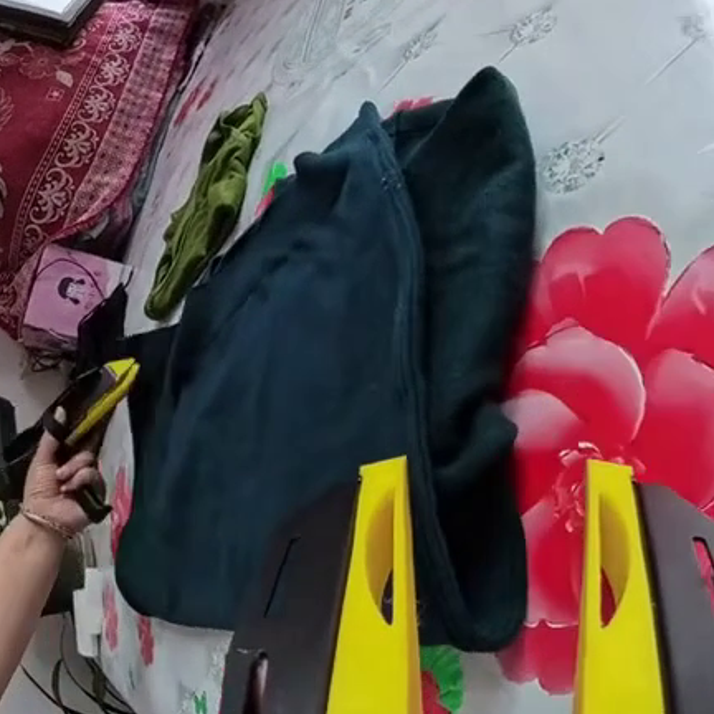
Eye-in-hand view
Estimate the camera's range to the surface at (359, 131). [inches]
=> Estimated at 12.7 in.
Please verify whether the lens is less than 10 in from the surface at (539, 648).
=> Yes.
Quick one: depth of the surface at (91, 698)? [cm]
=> I'd estimate 101.2 cm.
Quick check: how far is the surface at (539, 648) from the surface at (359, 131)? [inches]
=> About 13.2 in.
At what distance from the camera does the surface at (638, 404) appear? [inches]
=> Close to 5.8 in.
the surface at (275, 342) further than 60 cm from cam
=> No.
